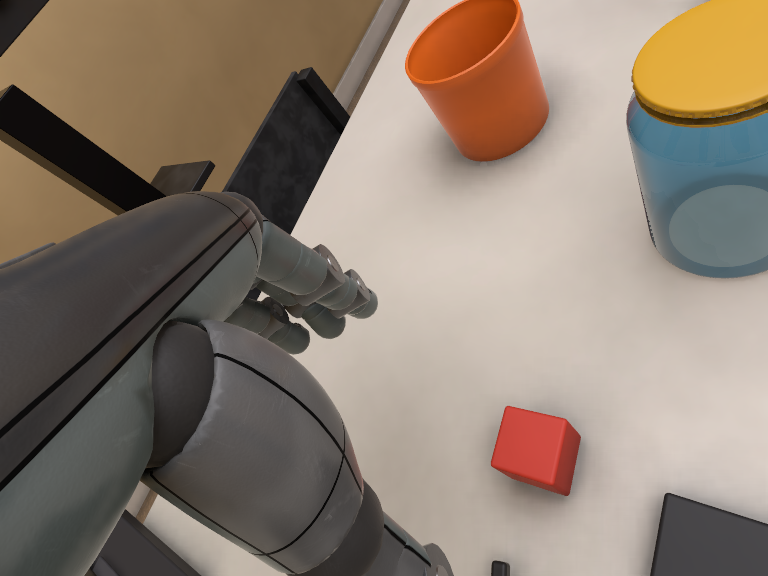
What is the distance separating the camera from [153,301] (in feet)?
0.28

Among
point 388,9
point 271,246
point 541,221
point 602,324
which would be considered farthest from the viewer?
point 388,9

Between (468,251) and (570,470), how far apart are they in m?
0.17

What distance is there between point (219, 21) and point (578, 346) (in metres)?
1.75

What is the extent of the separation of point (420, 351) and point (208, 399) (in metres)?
0.27

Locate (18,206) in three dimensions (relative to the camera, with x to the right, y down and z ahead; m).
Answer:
(-0.942, -0.210, 1.239)

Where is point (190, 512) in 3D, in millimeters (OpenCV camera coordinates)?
(-36, 42, 89)

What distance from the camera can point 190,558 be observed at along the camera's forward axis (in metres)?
0.36

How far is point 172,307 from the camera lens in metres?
0.09

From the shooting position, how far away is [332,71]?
2.03m

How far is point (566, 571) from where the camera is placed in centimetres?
23.5

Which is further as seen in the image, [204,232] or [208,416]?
[204,232]

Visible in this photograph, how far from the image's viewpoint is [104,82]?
53.72 inches

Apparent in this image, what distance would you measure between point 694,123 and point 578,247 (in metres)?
0.14

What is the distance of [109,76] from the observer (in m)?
1.37

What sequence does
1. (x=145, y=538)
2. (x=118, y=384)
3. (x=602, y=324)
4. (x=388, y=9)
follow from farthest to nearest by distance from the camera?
(x=388, y=9)
(x=145, y=538)
(x=602, y=324)
(x=118, y=384)

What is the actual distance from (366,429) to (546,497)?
12.7 cm

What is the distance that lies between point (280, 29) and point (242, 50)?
0.21m

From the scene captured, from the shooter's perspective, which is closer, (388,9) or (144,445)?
(144,445)

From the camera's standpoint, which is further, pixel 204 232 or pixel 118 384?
pixel 204 232

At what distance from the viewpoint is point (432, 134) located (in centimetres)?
45.6

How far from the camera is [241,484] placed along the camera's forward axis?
8.6 cm

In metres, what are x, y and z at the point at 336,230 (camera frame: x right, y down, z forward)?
(-0.046, -0.055, 0.462)
